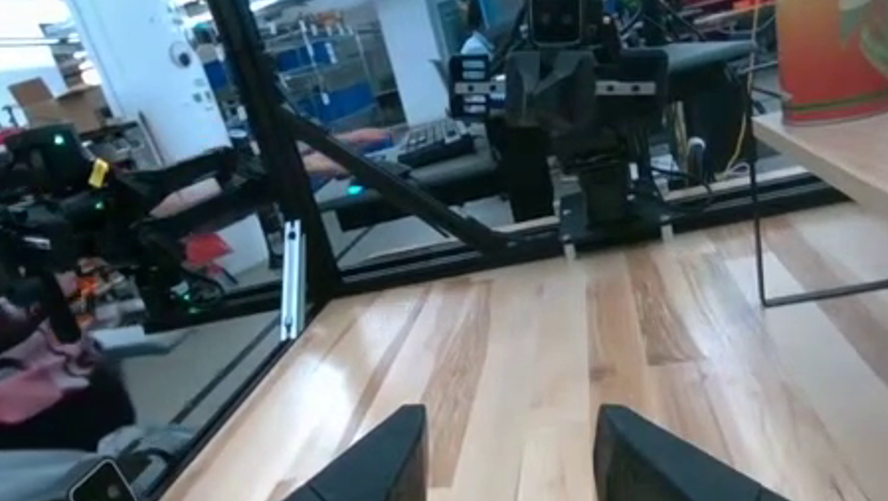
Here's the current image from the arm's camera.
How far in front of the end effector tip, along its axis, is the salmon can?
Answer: 11.9 inches.
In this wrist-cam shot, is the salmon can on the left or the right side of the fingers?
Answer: I'd say right.
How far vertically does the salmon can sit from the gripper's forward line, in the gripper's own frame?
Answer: I'd say 4.0 inches up.
